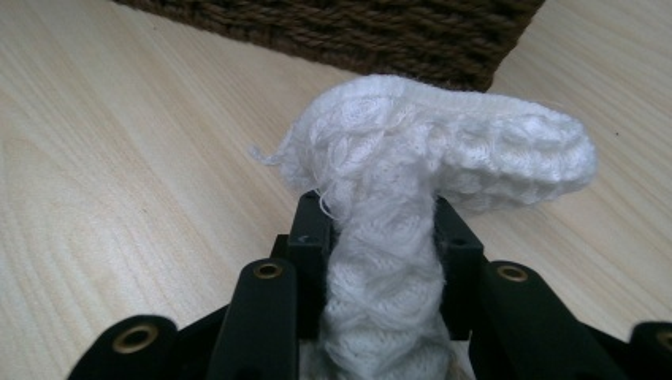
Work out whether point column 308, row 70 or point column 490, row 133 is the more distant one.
point column 308, row 70
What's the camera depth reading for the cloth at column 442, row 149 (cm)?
8.5 cm
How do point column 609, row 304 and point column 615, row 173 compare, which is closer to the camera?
point column 609, row 304
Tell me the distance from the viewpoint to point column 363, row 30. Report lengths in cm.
15.2 cm
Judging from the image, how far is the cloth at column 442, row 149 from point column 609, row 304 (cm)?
11.1 cm
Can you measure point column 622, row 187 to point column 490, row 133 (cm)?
11.6 cm
